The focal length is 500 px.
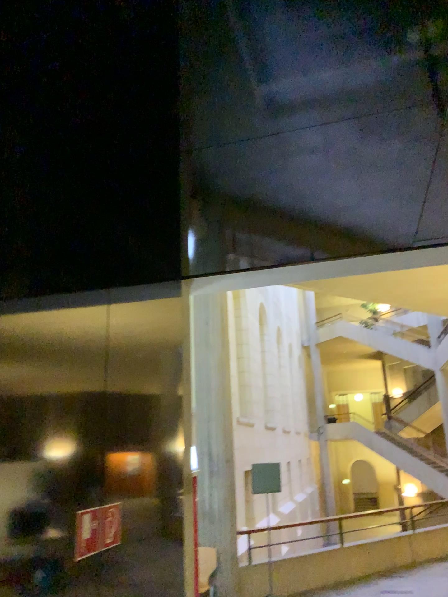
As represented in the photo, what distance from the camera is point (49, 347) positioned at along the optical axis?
156 cm

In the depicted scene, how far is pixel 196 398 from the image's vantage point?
112 inches

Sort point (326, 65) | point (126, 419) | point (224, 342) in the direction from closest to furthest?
point (326, 65)
point (126, 419)
point (224, 342)

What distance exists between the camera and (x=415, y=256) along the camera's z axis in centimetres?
269

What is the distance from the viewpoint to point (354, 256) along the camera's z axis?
283 cm

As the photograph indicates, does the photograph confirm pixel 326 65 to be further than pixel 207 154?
No

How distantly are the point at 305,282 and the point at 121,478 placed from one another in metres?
1.66

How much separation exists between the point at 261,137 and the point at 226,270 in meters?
1.38

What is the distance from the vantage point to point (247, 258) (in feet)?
10.0

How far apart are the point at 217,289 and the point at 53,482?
5.58ft

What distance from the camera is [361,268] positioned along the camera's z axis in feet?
9.52

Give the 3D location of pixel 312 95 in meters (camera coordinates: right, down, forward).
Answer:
(0.27, -0.58, 1.47)

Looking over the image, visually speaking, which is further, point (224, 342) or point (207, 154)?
point (224, 342)

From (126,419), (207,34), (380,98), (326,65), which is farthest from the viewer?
(126,419)

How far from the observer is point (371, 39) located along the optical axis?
4.09 feet

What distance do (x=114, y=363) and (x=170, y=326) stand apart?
1.99 ft

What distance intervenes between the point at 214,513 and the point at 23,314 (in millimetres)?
1762

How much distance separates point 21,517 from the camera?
1347mm

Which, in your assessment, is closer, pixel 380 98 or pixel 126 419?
pixel 380 98

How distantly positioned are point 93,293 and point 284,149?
878 mm

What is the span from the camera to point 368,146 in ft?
5.66

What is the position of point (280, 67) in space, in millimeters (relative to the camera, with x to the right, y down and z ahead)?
(155, -610, 1346)

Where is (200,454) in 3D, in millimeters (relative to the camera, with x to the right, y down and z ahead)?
(-124, 904, 2756)
